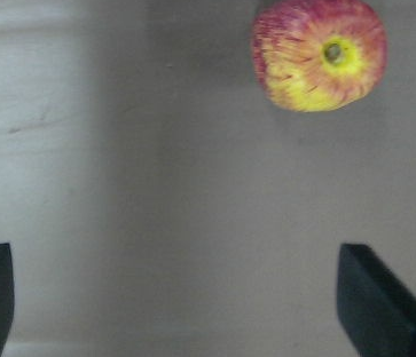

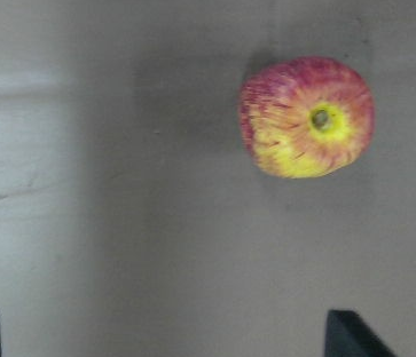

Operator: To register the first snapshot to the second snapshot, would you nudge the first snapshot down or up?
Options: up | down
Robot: down
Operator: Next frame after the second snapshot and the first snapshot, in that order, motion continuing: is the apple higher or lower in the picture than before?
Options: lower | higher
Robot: higher
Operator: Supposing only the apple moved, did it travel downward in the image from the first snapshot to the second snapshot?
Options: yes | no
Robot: yes
